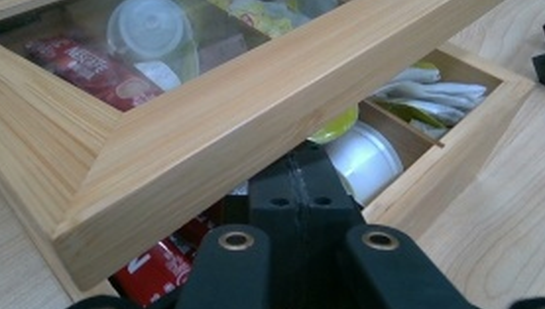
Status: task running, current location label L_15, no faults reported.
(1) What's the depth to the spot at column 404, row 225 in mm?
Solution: Approximately 179 millimeters.
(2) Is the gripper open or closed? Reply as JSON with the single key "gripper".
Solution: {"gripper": "closed"}
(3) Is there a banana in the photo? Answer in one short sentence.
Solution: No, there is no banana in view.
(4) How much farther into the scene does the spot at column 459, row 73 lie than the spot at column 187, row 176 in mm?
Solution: Approximately 163 millimeters.
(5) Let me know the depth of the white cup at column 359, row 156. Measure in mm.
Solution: Approximately 204 millimeters.
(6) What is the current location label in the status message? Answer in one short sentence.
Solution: The current location label is L_15.
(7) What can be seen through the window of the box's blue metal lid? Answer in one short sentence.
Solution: The lid's frame is light wood, not blue metal, and through its window you can see packets and a plastic container.
